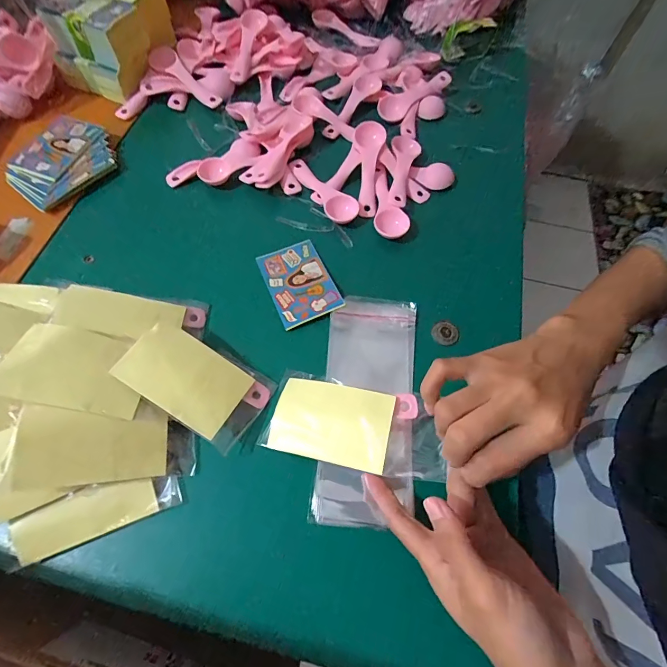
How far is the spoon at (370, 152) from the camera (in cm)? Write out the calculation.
Edges: (374, 121), (360, 216)
Physical size parallel to the image plane: about 10.7 cm
Size in pixels = sqrt((374 - 360)^2 + (216 - 121)^2) = 96 px
Focal length: about 370 px
Distance = focal length * physical size / size in pixels = 370 * 10.7 / 96 = 41.2 cm
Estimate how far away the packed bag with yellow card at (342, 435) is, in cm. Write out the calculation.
Edges: (262, 434), (447, 464)
Physical size parallel to the image plane: about 14.6 cm
Size in pixels = sqrt((447 - 262)^2 + (464 - 434)^2) = 187 px
Distance = focal length * physical size / size in pixels = 370 * 14.6 / 187 = 28.9 cm
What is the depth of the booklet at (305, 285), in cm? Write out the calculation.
Edges: (285, 247), (317, 318)
Physical size parallel to the image plane: about 7.7 cm
Size in pixels = sqrt((317 - 285)^2 + (318 - 247)^2) = 78 px
Distance = focal length * physical size / size in pixels = 370 * 7.7 / 78 = 36.5 cm
